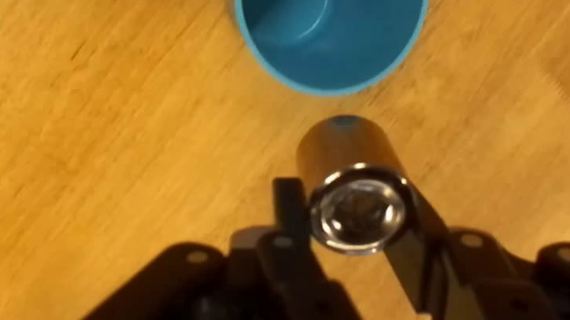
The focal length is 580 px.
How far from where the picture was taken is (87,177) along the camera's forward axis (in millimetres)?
298

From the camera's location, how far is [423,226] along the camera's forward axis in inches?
5.63

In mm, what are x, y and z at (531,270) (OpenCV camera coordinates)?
(53, 24, 129)

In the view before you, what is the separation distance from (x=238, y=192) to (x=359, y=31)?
0.111m

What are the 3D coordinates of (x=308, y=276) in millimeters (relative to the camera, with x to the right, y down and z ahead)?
(4, 22, 110)

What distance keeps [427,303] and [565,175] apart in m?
0.267

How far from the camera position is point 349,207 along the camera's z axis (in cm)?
15.2

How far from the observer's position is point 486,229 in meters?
0.367

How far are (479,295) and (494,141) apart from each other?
26.5 centimetres

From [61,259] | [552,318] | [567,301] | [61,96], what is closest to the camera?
[552,318]

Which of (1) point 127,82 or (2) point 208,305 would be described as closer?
(2) point 208,305

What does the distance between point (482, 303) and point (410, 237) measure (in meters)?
0.051

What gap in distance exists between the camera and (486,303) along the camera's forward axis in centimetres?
10.2

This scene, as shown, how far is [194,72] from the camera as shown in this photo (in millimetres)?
297

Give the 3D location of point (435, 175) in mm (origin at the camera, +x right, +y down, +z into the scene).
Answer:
(88, 9, 348)

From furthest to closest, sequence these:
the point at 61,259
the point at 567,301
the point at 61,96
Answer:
the point at 61,259
the point at 61,96
the point at 567,301

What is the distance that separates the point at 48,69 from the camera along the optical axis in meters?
0.278

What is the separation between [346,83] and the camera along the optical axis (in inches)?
9.25

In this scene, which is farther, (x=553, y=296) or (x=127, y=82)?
(x=127, y=82)

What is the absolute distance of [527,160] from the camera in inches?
14.18

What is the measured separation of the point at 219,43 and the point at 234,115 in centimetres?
3.9

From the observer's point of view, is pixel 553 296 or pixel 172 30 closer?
pixel 553 296

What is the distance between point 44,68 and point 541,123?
282 millimetres
